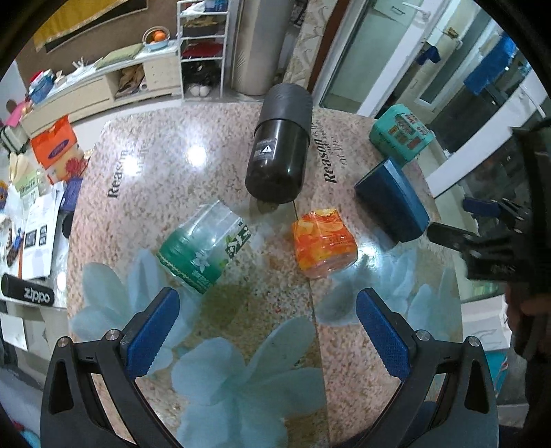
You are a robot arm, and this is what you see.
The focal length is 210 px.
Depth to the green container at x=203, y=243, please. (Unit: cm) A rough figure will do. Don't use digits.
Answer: Seventeen centimetres.
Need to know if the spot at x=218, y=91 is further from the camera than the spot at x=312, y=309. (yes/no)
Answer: Yes.
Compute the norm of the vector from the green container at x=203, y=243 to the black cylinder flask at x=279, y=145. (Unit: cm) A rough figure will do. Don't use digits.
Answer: Thirteen centimetres.
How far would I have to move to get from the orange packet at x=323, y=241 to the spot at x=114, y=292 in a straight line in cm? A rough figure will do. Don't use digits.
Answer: Twenty-four centimetres.
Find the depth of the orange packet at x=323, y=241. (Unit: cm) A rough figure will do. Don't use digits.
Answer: Twenty centimetres.
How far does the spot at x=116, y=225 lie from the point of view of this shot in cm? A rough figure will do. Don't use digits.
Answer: Twenty-two centimetres.
